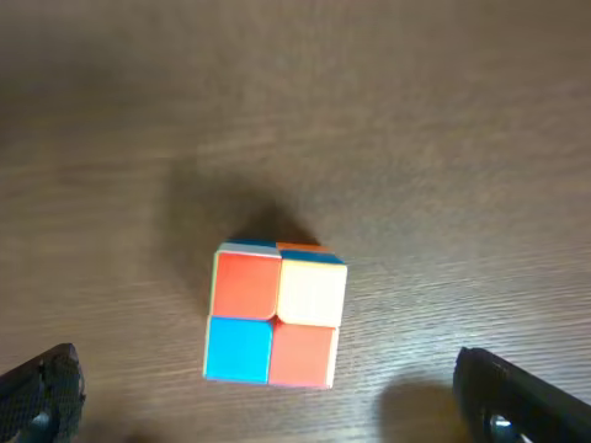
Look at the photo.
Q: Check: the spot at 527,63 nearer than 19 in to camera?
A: Yes.
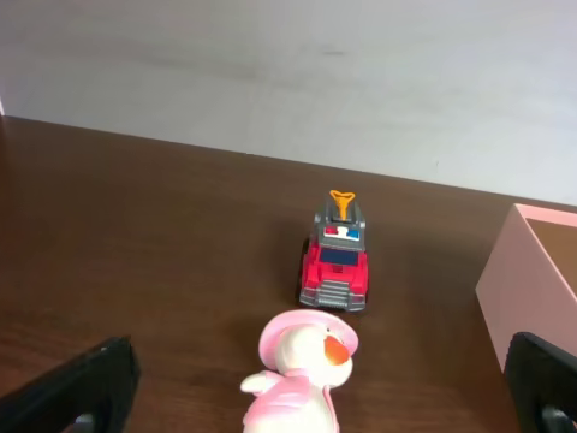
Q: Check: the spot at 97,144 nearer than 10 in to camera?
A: No.
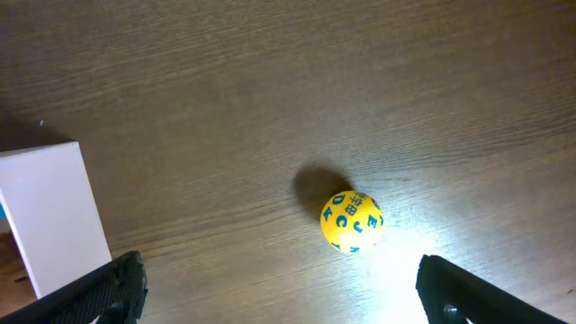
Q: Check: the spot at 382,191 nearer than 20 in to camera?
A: Yes.
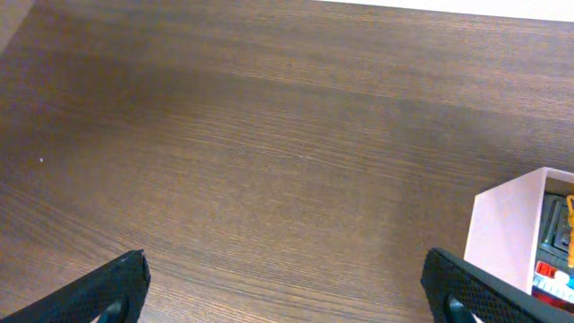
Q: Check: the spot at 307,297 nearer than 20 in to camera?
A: Yes.
